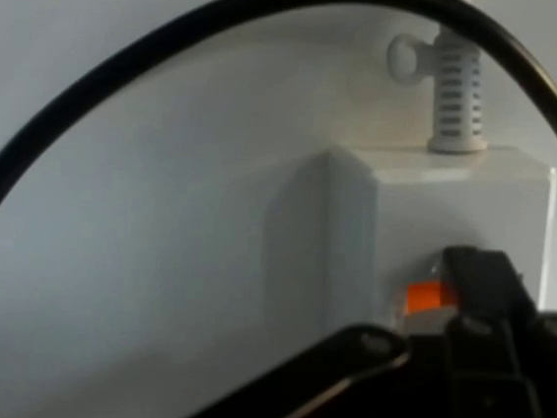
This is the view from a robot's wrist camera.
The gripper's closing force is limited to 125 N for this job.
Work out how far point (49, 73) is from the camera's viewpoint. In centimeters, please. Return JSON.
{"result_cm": 18.2}

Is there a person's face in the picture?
No, there is no face in the picture.

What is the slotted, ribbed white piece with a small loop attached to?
It is attached to the top of the pale box-shaped object.

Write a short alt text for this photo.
A close-up from a robot's gripper camera shows a pale box-shaped object against a plain, light background.

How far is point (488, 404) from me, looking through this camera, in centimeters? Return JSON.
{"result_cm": 9.5}

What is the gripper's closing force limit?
The closing force limit is 125 N.

